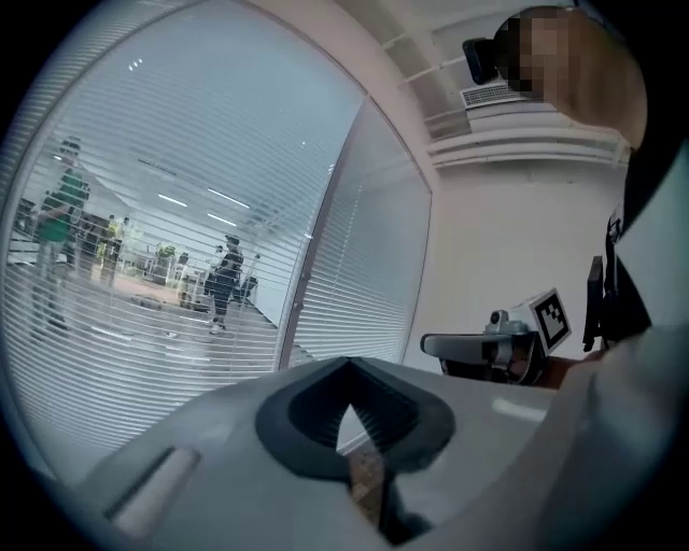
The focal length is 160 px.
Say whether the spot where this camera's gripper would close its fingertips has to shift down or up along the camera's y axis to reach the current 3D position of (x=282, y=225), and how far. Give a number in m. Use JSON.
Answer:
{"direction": "up", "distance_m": 0.220}

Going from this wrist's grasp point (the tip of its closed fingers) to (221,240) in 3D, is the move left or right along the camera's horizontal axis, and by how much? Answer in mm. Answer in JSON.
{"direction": "left", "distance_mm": 358}

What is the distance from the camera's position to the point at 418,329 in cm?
128.9

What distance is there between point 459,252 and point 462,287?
33.7 cm

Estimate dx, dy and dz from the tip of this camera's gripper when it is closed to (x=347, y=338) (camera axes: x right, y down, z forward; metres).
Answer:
(-0.008, 0.258, 0.659)

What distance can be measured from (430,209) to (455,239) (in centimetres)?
39.3

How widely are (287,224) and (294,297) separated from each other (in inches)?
9.93

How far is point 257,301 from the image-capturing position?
18.45 inches

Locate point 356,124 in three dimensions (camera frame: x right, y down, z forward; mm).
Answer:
(53, -827, 698)

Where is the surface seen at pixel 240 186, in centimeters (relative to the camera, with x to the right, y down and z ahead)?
(-31.5, -26.3, 39.6)

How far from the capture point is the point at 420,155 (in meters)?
1.279

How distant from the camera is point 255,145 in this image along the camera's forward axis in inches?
15.67

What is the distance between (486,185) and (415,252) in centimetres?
129.0

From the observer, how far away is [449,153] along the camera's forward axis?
55.76 inches

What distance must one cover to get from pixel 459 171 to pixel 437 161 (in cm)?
33.3

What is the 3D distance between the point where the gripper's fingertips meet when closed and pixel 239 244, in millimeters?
469

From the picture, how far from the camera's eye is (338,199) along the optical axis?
2.176 ft

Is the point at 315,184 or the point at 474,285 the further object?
the point at 474,285

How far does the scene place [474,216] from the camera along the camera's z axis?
52.45 inches

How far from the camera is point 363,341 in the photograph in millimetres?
861

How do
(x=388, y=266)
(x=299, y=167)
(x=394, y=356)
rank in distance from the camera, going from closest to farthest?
(x=299, y=167) → (x=388, y=266) → (x=394, y=356)

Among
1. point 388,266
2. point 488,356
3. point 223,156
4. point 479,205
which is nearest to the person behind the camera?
point 488,356

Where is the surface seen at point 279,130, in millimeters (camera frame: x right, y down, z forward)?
(-240, -514, 439)

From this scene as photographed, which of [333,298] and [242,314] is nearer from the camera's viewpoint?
[242,314]

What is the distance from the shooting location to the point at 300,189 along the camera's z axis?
53.6 cm

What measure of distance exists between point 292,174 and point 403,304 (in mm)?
1064

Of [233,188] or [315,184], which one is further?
[315,184]
